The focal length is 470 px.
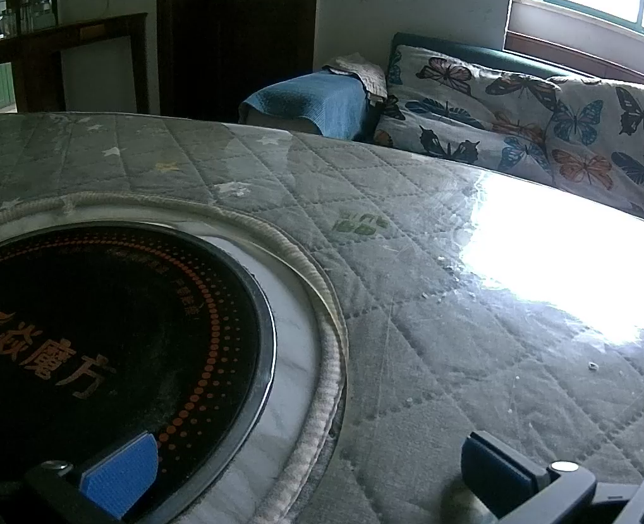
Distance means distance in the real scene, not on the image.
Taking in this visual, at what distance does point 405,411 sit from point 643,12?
2.75 metres

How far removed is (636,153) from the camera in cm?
134.2

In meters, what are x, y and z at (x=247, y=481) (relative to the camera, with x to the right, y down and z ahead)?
(-0.025, 0.073, 0.144)

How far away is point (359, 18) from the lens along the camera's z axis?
5.949ft

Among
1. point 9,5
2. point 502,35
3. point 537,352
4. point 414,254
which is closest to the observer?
point 537,352

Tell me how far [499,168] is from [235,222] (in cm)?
129.8

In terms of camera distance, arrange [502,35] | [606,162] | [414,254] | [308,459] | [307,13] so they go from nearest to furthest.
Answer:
1. [308,459]
2. [414,254]
3. [606,162]
4. [502,35]
5. [307,13]

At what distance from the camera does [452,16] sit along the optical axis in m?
1.68

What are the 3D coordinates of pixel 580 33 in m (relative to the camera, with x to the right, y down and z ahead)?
(1.285, -1.197, 1.909)

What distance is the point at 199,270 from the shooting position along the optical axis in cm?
25.0

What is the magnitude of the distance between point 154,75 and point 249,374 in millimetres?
2579

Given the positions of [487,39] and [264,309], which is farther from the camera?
[487,39]

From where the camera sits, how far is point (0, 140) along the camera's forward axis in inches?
19.37

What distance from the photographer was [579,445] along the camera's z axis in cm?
16.1

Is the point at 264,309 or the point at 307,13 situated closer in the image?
the point at 264,309

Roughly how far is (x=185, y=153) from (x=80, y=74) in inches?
105.18

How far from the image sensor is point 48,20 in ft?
7.31

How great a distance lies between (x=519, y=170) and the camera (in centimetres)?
139.3

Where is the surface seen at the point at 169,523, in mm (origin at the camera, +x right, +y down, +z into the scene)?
(-49, 82, 128)

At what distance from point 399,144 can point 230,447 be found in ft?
4.63

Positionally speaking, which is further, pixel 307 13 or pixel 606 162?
pixel 307 13

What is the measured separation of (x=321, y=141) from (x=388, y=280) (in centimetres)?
23.8

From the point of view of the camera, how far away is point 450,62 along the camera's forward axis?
1.54 meters
